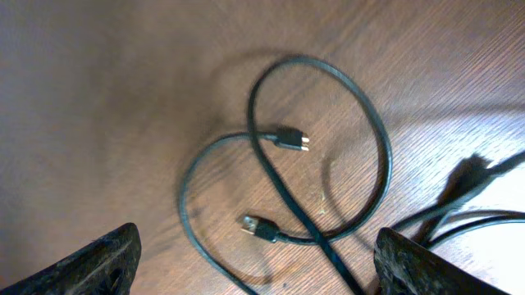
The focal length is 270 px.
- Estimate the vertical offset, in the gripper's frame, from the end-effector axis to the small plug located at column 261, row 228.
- Down by 9.1 cm
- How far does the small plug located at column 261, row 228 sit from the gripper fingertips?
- About 14.3 cm
